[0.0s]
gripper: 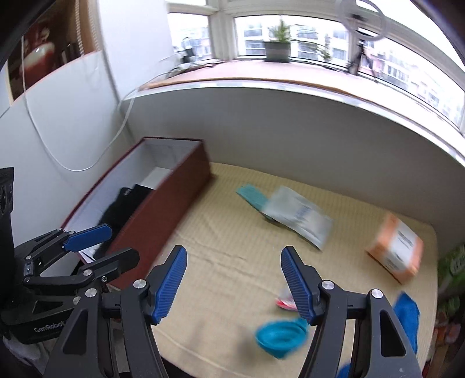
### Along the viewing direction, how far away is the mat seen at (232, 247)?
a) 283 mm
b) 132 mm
a) 283 mm

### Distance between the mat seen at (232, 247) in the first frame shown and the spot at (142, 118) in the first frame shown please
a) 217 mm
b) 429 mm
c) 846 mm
b) 429 mm

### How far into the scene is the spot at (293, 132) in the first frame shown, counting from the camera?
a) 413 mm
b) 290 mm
b) 290 mm

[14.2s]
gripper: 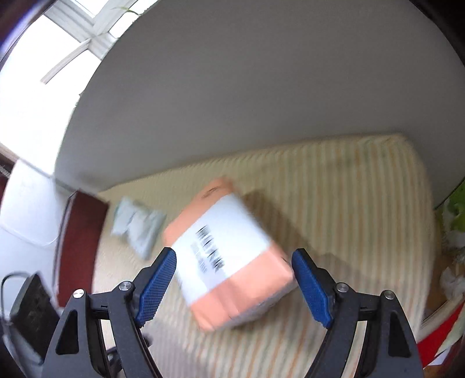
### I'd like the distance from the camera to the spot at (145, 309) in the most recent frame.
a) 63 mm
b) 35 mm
a) 63 mm

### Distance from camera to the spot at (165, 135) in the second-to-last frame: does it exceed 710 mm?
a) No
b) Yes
a) No

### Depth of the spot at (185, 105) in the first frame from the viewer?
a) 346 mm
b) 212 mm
a) 346 mm

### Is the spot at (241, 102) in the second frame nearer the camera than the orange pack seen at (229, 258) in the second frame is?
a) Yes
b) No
b) No

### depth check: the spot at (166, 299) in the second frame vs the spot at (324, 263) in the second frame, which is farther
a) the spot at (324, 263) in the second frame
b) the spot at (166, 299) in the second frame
b) the spot at (166, 299) in the second frame

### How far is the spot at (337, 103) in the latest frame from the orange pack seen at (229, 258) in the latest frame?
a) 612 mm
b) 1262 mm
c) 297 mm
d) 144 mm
d) 144 mm

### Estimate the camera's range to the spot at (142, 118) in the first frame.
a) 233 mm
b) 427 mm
b) 427 mm

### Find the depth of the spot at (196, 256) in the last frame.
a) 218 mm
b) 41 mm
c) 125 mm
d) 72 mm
c) 125 mm

